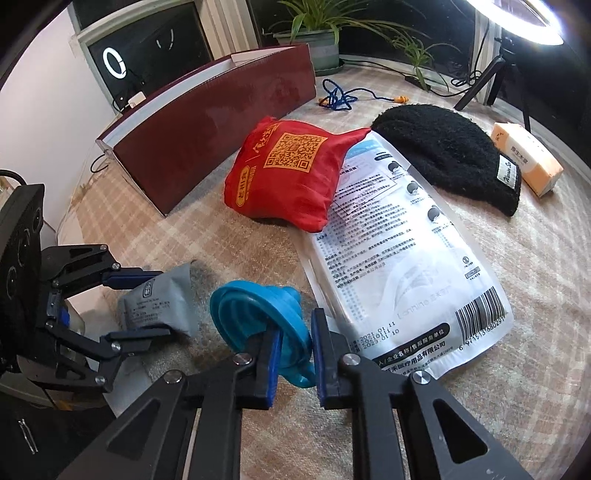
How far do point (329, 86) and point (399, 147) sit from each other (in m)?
0.259

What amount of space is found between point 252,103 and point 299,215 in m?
0.201

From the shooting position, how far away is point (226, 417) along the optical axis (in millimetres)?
48

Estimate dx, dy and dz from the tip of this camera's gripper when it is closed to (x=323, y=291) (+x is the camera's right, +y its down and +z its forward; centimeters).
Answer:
(1.6, -1.3, 2.0)

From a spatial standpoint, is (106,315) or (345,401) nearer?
(345,401)

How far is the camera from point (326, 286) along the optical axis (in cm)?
14.5

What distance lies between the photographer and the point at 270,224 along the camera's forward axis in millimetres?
189

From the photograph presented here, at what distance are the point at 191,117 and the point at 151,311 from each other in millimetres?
190

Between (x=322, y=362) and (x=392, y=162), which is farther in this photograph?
(x=392, y=162)

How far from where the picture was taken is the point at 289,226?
0.185 meters

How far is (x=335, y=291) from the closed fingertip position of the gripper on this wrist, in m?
0.028

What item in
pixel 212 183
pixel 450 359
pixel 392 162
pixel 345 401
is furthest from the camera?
pixel 212 183

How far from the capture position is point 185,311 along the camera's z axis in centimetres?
14.6

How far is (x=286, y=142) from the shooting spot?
151 millimetres

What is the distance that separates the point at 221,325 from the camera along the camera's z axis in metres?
0.125

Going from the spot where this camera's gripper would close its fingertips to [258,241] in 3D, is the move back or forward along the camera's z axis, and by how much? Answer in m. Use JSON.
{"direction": "forward", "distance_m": 0.053}

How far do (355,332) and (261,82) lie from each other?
293 millimetres

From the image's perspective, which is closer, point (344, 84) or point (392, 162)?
point (392, 162)

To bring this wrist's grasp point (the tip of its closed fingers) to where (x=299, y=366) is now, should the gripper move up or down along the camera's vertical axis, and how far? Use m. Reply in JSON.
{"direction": "down", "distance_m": 0.021}

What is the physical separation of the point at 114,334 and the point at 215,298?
8.5 centimetres

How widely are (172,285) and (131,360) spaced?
0.295ft

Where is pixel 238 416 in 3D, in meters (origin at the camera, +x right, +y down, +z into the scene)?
(-0.018, 0.049, 0.055)

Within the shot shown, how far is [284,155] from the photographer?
5.72 inches

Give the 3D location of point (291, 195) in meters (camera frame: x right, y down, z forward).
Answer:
(-0.003, -0.038, 0.141)

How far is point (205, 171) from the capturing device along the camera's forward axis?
0.789ft

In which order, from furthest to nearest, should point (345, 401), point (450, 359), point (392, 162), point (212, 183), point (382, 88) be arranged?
point (382, 88) > point (212, 183) > point (392, 162) > point (450, 359) > point (345, 401)

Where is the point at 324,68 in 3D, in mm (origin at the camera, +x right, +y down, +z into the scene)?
(61, -416, 376)
